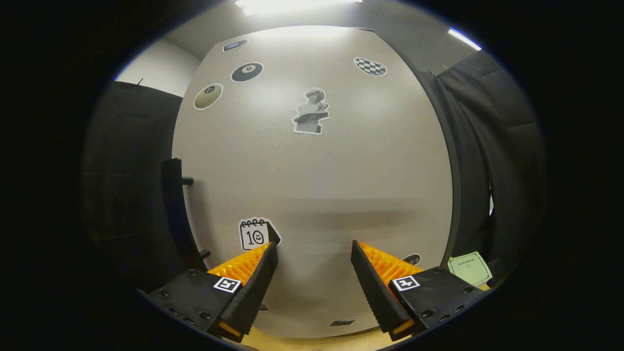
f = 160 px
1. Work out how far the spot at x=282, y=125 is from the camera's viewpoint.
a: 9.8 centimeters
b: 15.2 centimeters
b: 15.2 centimeters
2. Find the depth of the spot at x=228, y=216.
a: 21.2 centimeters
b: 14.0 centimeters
b: 14.0 centimeters
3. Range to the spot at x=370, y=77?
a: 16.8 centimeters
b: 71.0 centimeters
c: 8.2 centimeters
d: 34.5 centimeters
a: 16.8 centimeters
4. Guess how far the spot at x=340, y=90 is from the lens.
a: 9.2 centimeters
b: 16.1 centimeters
b: 16.1 centimeters
